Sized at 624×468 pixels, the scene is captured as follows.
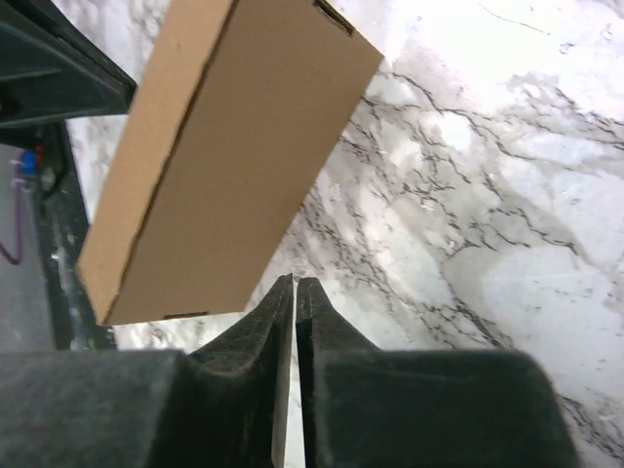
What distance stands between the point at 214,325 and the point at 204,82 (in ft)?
0.596

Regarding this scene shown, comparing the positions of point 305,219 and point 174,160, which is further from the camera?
point 305,219

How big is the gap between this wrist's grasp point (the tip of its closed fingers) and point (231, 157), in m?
0.069

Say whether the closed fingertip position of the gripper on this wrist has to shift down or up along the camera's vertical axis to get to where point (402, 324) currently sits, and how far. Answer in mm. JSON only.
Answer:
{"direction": "down", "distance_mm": 26}

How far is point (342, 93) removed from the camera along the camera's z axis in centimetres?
20.2

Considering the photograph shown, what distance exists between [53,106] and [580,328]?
0.884ft

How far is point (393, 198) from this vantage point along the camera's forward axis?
199mm

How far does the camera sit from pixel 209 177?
0.578 ft

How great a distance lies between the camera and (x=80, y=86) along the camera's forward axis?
192 mm

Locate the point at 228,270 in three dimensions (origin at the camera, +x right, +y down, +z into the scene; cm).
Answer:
(-4.9, 2.0, 22.2)

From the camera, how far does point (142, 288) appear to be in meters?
0.188

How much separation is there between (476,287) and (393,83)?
11.3 cm

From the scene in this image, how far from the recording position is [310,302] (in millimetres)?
112

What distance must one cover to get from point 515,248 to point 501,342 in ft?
0.135

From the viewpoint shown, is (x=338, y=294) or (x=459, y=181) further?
(x=338, y=294)

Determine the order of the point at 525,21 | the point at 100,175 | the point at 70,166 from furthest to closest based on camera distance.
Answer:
the point at 70,166 > the point at 100,175 > the point at 525,21

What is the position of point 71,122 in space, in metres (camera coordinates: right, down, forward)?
(-0.299, -0.140, 0.468)

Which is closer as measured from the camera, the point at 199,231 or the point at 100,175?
the point at 199,231

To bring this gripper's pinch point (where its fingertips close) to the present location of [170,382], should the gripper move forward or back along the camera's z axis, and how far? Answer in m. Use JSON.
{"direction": "back", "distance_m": 0.117}

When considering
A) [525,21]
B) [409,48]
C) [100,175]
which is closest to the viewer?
[525,21]

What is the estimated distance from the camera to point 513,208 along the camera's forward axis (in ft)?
0.540

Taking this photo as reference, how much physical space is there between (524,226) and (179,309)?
0.178 m

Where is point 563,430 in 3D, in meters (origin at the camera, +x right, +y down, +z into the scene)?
(0.020, 0.016, 0.031)

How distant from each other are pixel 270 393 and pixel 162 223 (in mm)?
126

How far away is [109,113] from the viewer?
0.659ft

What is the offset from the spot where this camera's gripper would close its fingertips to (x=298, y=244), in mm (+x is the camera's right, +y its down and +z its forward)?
(-2, -13, 86)

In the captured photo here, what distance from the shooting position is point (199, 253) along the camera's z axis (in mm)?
200
